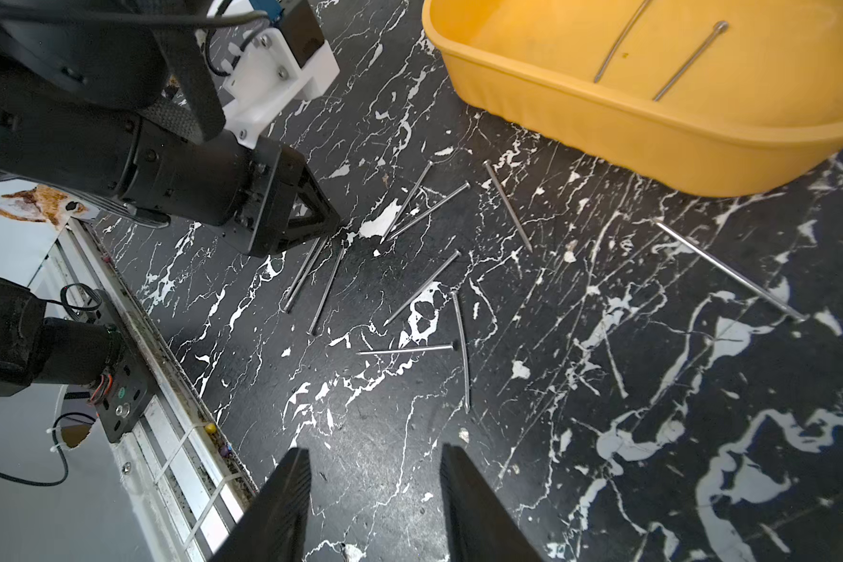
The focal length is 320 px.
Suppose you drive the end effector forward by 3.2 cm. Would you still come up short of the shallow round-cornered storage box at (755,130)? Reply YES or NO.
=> YES
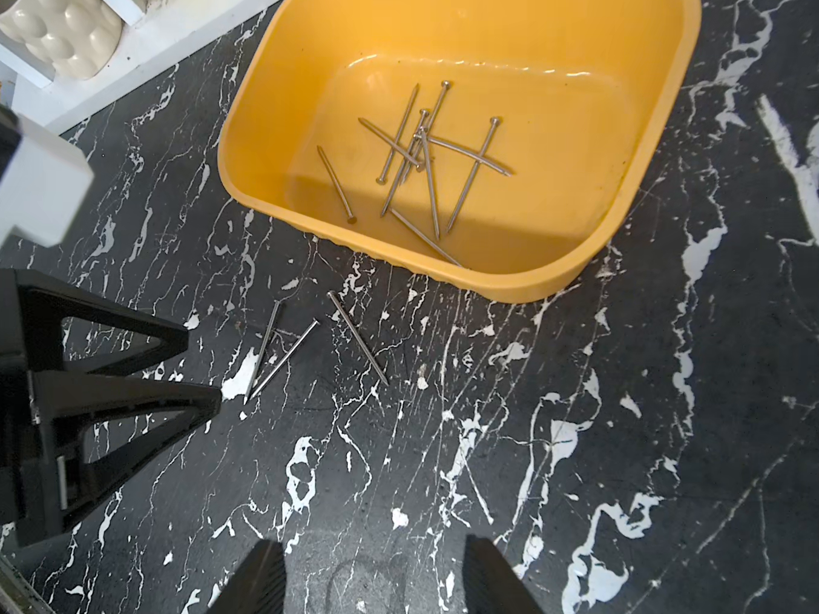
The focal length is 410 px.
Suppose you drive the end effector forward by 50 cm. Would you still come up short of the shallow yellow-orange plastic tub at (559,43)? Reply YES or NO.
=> NO
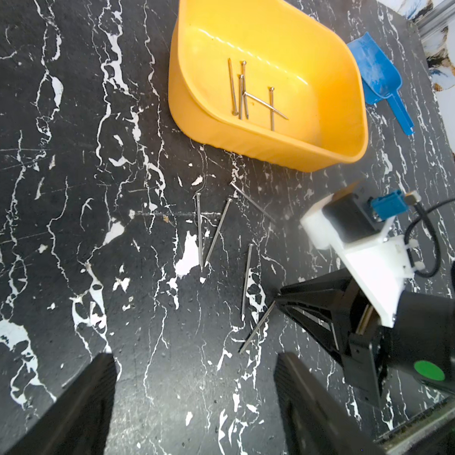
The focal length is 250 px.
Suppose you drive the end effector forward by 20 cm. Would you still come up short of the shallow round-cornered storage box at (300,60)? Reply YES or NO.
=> YES
